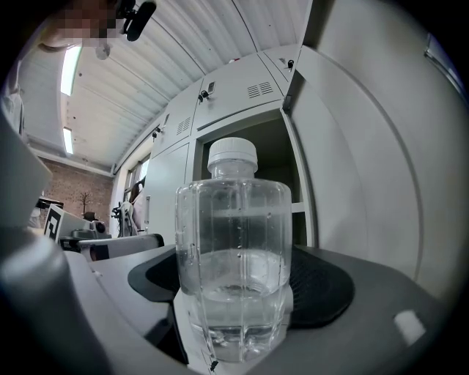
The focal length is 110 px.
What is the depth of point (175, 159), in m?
0.328
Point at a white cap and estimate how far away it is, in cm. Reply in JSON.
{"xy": [238, 149], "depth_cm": 7.0}
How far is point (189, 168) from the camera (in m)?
0.287
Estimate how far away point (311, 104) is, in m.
0.119
